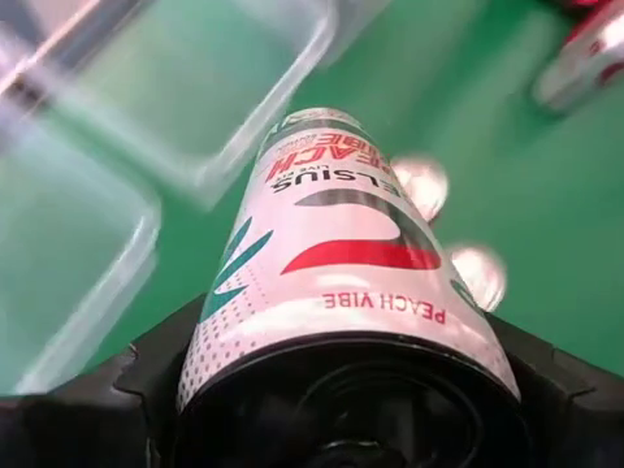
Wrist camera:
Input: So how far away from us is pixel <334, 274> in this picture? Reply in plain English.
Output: Pixel <334, 274> sits 2.8 inches from the camera.
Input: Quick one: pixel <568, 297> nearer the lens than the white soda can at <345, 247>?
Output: No
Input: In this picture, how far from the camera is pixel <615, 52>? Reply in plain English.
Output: The camera sees pixel <615, 52> at a depth of 17.2 inches.
